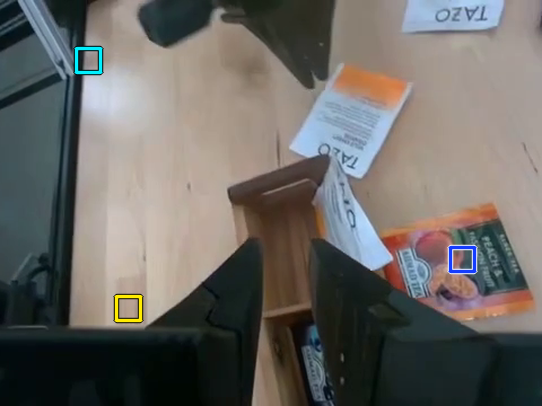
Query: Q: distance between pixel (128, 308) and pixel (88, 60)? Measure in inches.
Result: ~12.2in
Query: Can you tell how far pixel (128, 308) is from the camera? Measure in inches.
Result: ~12.5in
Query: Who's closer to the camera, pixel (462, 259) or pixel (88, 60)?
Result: Pixel (462, 259)
